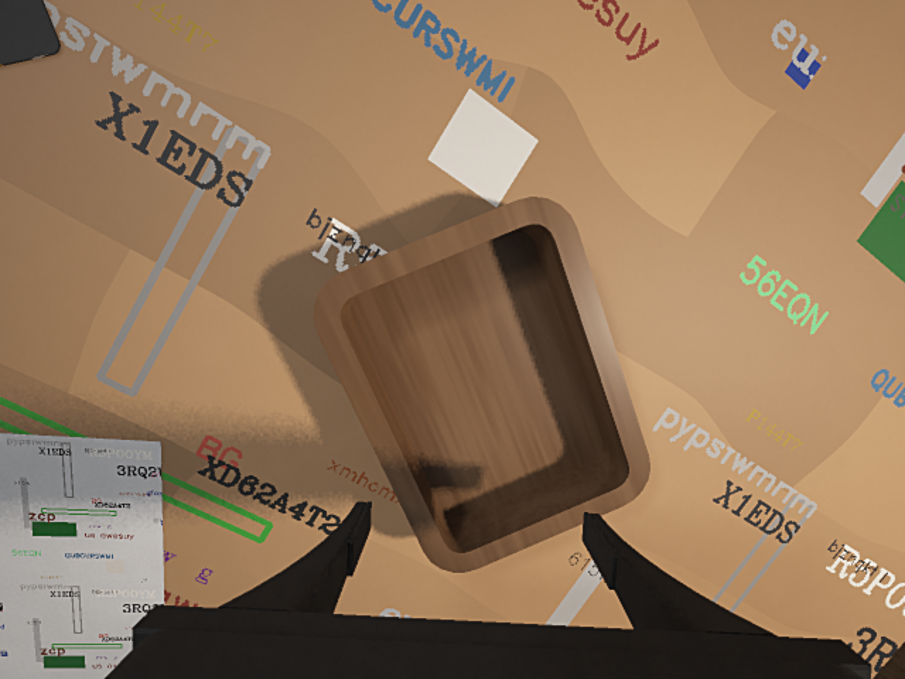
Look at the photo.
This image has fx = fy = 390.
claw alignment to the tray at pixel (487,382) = Right: 0.5 cm, then up: 3.9 cm
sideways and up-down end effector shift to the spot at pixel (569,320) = Right: 3.3 cm, then up: 6.3 cm
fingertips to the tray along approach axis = 2.6 cm
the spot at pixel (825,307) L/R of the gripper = Right
